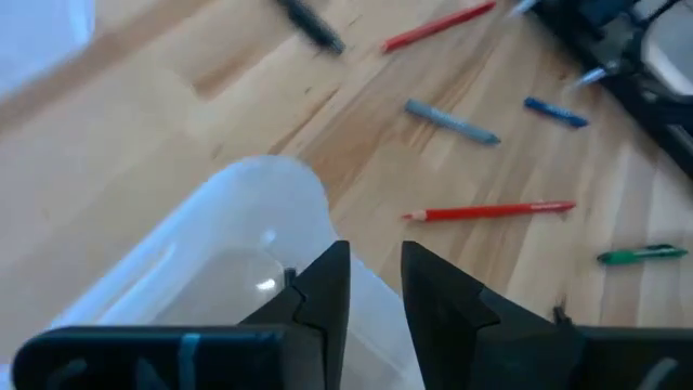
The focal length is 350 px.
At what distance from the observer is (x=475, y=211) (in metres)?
0.248

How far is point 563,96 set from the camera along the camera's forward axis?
1.146 feet

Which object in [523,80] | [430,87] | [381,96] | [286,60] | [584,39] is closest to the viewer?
[286,60]

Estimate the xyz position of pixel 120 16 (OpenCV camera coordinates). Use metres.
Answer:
(-0.124, -0.098, 0.188)

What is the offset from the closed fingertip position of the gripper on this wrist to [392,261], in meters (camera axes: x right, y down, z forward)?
(0.016, 0.020, 0.104)

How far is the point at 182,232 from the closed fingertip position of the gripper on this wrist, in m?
0.111

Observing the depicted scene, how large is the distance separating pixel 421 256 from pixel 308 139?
139mm

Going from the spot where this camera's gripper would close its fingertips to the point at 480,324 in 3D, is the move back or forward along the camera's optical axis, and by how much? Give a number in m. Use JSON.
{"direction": "back", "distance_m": 0.049}

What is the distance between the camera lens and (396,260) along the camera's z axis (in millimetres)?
215

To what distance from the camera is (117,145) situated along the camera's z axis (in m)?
0.170

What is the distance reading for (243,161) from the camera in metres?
0.194

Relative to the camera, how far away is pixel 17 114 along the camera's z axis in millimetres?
156

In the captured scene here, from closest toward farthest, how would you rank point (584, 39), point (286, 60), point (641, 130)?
1. point (286, 60)
2. point (584, 39)
3. point (641, 130)

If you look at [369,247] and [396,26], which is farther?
[396,26]

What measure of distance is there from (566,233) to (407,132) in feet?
0.536

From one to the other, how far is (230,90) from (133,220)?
88 millimetres

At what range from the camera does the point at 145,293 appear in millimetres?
159

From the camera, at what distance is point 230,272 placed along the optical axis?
175 mm

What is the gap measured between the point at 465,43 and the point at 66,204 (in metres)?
0.308

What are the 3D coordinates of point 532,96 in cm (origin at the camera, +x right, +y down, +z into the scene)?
(17.1, -9.4, 32.5)

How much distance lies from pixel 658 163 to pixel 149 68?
0.501 meters

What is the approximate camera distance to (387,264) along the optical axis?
0.694 feet

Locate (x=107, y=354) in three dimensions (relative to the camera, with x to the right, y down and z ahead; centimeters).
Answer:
(-2.5, 1.6, 3.6)

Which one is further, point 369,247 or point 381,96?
point 381,96

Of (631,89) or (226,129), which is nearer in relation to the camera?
(226,129)

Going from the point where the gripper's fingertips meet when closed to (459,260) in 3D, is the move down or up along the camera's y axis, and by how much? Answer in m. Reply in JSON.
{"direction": "down", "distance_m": 0.023}

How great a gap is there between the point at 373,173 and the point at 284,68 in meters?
0.087
